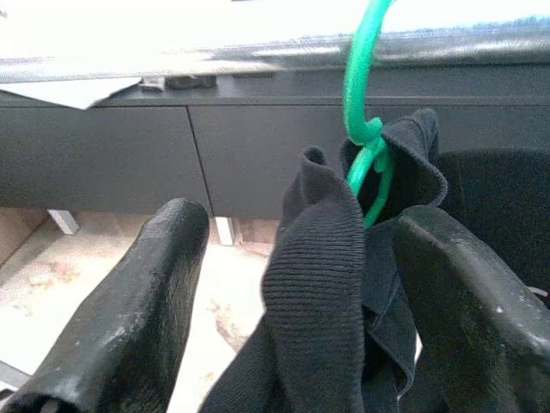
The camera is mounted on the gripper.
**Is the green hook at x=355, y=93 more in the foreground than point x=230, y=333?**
yes

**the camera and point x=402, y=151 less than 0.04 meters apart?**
no

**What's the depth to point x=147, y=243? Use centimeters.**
7.2

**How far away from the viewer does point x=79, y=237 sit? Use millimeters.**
1091

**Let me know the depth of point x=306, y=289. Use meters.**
0.073

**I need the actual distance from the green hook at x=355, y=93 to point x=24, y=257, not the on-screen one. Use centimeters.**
125.7

